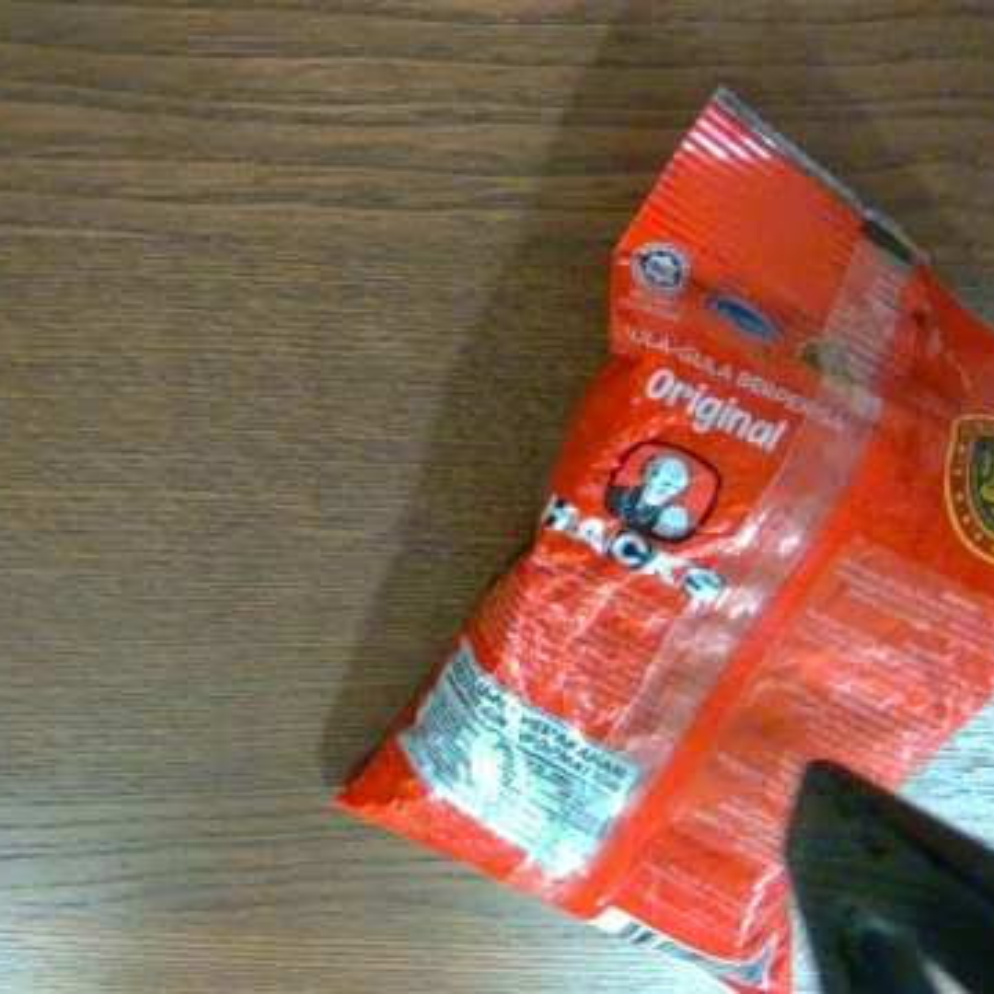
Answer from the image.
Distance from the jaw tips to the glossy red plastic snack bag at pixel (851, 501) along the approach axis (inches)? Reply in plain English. Along the tool axis, the glossy red plastic snack bag at pixel (851, 501) sits beyond the tool tip by 2.6 inches.
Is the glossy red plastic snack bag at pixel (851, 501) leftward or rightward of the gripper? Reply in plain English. In the photo, the glossy red plastic snack bag at pixel (851, 501) is found to the right of the gripper.
